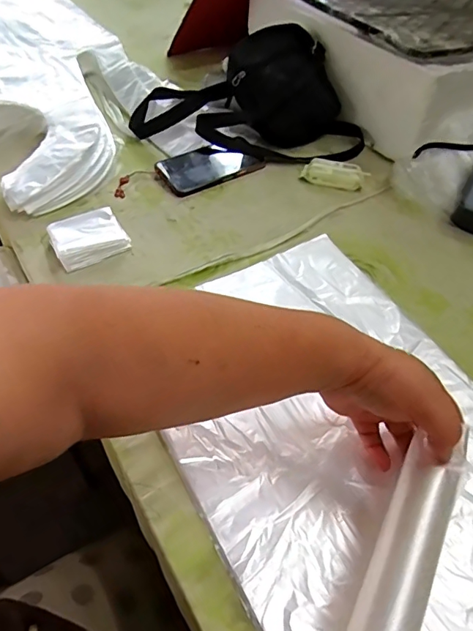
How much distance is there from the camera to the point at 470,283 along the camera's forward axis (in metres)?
0.588

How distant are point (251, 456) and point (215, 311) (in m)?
0.185

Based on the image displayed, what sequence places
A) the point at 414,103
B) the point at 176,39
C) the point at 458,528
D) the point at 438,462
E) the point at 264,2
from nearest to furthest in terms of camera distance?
the point at 438,462 → the point at 458,528 → the point at 414,103 → the point at 264,2 → the point at 176,39

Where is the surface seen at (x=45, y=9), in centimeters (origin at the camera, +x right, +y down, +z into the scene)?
(-43.8, -70.1, 107.3)

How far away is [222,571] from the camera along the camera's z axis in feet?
1.209

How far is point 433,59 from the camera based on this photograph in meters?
0.648

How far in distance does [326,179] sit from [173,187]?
230mm

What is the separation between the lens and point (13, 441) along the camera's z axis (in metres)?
0.227

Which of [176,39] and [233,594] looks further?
[176,39]

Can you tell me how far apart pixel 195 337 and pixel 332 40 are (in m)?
0.698

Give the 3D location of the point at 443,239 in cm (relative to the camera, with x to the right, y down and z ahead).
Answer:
(28.6, -10.5, 64.9)

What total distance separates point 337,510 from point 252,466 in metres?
0.079

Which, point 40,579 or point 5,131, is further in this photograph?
point 5,131

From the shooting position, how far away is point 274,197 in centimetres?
68.3

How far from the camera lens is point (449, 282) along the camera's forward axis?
0.589m

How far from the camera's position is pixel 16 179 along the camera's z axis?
2.107ft

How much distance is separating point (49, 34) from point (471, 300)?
0.978m

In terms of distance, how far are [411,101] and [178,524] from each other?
2.128ft

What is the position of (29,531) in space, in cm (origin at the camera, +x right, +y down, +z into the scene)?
(-46.9, 48.9, 106.5)

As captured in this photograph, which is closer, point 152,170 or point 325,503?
point 325,503

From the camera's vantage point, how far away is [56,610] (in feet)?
1.383

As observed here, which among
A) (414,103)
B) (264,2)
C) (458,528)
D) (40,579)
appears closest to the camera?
(458,528)

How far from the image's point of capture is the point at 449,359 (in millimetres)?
503
